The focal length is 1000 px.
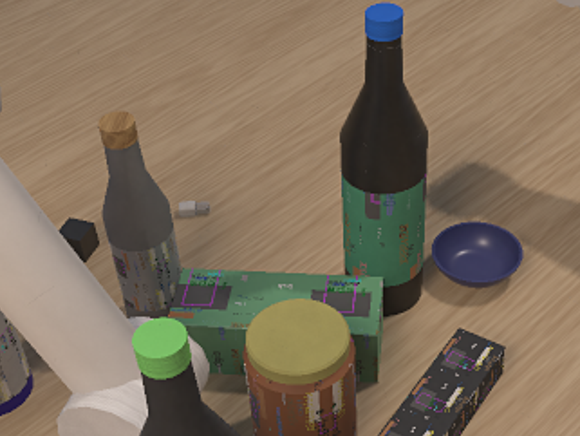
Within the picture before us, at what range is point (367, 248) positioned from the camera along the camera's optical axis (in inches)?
35.63

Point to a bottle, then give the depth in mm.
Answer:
(138, 223), 860 mm

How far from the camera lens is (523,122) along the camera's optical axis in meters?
1.19

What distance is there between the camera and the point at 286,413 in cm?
76.5

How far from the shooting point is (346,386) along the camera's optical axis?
0.77 metres

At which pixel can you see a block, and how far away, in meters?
(80,237), 1.028 meters

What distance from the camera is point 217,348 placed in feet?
2.92

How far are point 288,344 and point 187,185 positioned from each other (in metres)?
0.41

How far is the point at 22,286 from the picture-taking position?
2.026ft

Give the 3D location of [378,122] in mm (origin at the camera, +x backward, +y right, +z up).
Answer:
(-829, 73, 78)

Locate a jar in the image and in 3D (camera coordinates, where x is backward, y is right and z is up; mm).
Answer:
(302, 386), at (-749, 10, -127)

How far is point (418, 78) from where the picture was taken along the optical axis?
127.2 cm

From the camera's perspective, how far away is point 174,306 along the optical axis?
2.932ft

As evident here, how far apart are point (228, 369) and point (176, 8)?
70.7cm

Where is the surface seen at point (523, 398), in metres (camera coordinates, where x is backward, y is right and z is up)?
(-0.868, 0.206, -0.159)
